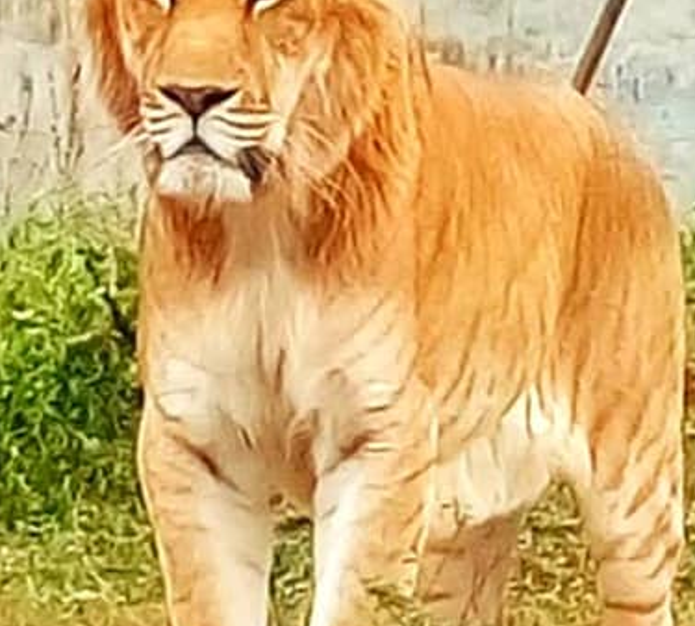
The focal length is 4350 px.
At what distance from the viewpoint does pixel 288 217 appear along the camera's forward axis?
502cm

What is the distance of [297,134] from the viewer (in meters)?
4.99

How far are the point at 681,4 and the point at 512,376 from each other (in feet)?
16.9

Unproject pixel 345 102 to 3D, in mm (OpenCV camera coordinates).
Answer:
(-2, -243, 5036)

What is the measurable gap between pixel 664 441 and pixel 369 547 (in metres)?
0.75

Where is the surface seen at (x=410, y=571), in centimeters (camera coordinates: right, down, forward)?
(7, 30, 506)

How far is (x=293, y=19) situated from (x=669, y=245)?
92cm

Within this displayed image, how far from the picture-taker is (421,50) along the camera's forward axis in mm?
5302

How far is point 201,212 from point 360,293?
0.21 metres

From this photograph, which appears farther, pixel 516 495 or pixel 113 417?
pixel 113 417

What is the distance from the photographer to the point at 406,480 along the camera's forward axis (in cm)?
503

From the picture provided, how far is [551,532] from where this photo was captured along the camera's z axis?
8.60 m

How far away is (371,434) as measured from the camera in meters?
5.03

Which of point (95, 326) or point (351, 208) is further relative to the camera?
point (95, 326)

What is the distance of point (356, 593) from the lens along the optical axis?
5011 mm

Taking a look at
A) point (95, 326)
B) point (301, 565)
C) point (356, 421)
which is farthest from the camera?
point (95, 326)

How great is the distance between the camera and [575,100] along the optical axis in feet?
18.7

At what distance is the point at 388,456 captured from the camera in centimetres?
502

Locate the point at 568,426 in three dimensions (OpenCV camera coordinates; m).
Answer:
(0.28, 0.14, 5.49)

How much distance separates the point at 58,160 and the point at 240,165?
492cm

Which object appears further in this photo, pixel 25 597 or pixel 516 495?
pixel 25 597

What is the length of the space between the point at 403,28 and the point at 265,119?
1.02 feet

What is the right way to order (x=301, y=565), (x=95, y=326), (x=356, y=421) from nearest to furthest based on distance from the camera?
(x=356, y=421) < (x=301, y=565) < (x=95, y=326)
